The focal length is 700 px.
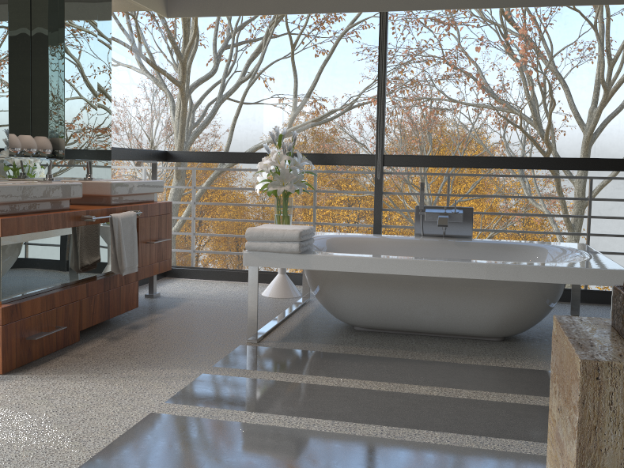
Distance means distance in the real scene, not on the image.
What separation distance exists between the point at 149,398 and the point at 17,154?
1.87 m

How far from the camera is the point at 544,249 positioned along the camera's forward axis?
14.8 ft

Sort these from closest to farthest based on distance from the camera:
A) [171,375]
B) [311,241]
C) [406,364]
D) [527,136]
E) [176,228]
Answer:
[171,375], [406,364], [311,241], [527,136], [176,228]

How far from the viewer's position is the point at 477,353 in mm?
3745

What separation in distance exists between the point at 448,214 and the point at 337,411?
2365 millimetres

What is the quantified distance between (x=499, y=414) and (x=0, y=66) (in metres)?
3.03

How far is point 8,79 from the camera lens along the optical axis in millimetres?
3775

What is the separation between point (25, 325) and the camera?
3.31 metres

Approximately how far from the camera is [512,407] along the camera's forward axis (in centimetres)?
291

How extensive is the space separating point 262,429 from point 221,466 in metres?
0.35

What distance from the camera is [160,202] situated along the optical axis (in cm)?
471

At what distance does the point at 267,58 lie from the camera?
7797 mm

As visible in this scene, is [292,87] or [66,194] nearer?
[66,194]

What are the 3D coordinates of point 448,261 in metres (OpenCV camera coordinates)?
(0.69, 0.14, 3.59)

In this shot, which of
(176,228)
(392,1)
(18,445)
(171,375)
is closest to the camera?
(18,445)

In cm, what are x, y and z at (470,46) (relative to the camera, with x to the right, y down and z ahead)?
(163, -193, 719)

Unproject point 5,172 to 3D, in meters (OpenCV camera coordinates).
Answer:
(-1.69, -0.34, 3.82)

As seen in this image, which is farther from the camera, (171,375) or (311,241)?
(311,241)

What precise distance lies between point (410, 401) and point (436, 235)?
2168 millimetres

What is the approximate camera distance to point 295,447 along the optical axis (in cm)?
243

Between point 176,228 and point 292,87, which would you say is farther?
point 176,228

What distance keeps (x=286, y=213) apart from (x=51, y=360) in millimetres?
2236

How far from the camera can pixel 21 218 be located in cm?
324
